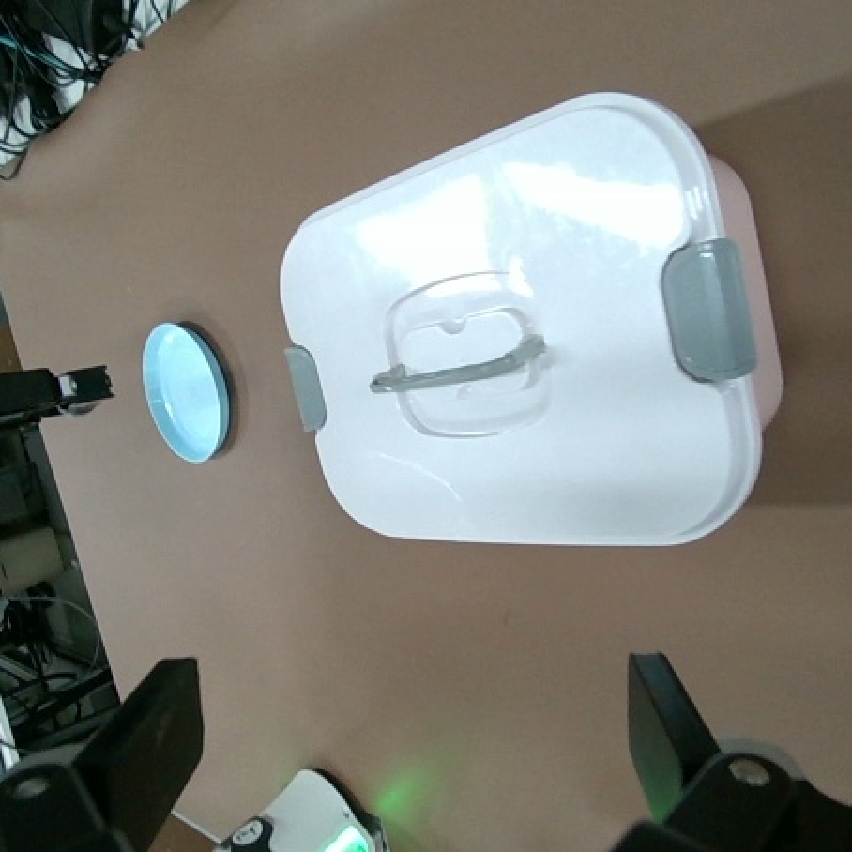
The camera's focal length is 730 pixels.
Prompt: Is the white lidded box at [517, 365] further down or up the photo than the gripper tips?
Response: up

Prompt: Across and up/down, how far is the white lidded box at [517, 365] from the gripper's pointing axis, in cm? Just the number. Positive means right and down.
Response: [+4.4, -5.3]

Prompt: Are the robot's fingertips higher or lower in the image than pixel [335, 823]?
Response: higher

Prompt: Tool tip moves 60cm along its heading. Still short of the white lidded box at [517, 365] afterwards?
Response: no

